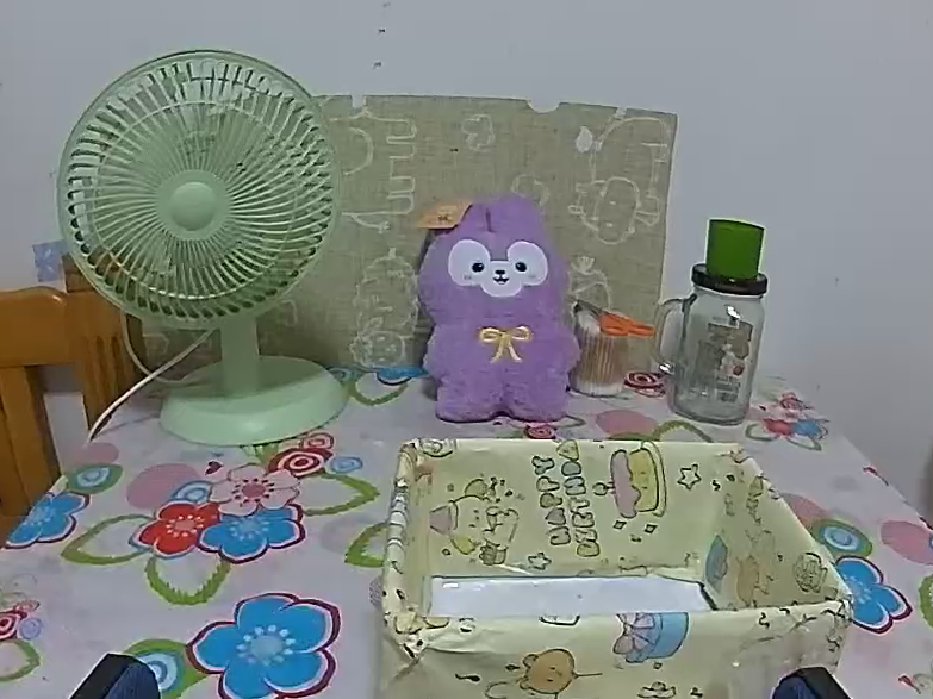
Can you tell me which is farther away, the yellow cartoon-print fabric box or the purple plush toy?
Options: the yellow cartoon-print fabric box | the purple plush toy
the purple plush toy
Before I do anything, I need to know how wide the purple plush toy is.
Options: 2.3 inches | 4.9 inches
4.9 inches
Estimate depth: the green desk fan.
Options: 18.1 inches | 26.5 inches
18.1 inches
